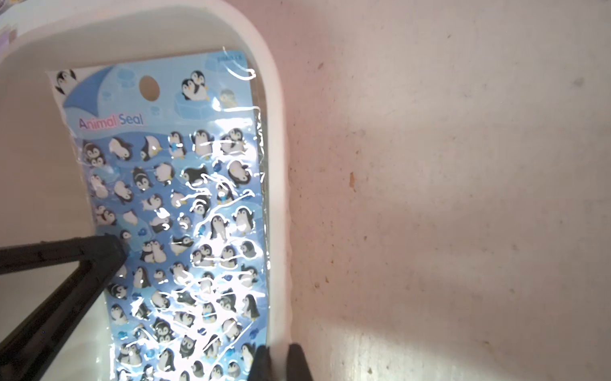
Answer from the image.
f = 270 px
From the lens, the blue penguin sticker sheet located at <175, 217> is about 5.3 in away.
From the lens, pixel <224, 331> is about 5.5 in away.
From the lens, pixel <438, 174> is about 5.2 in away.
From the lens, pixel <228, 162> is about 5.0 in away.
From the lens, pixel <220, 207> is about 5.2 in away.
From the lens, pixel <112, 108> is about 4.9 in away.
